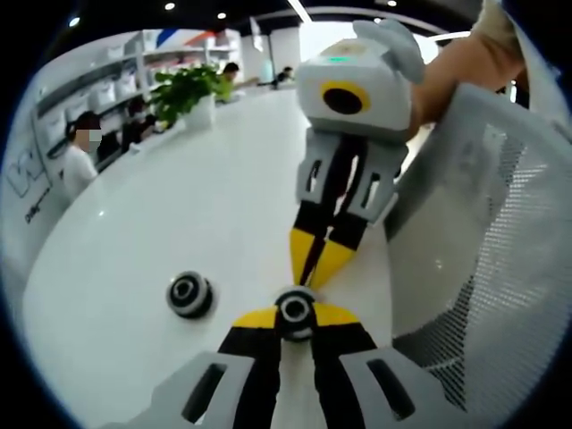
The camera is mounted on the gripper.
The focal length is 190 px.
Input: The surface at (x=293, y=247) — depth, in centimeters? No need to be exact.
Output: 15 centimetres from the camera.
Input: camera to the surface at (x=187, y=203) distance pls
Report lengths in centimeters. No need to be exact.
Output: Estimated at 26 centimetres.
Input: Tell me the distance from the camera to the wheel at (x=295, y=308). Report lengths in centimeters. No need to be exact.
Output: 13 centimetres from the camera.
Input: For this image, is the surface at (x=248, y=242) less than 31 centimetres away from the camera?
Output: Yes
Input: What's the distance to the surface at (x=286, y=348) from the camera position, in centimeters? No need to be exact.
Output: The depth is 12 centimetres.
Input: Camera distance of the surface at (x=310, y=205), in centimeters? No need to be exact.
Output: 14 centimetres from the camera.
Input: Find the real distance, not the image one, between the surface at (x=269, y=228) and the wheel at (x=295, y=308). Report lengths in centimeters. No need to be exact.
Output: Best guess: 10 centimetres.
